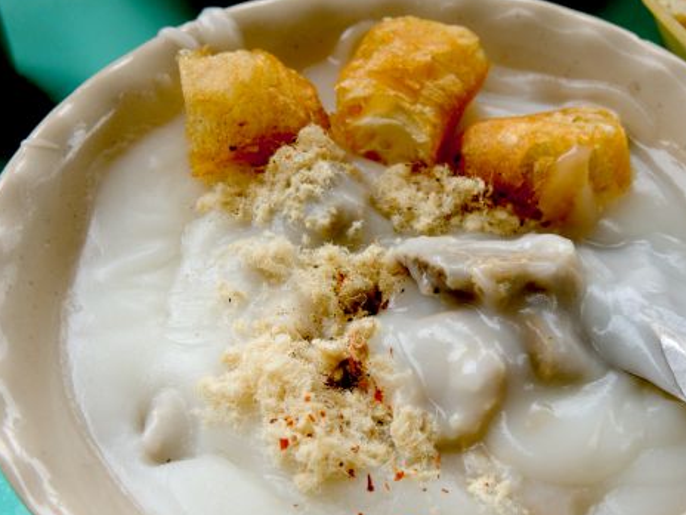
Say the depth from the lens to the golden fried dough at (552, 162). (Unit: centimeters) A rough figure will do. 31 centimeters.
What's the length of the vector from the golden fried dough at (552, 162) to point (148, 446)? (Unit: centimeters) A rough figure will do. I'd say 9 centimeters.
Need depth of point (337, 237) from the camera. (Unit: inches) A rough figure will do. Depth: 12 inches.
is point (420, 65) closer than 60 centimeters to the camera Yes
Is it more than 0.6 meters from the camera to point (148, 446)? No
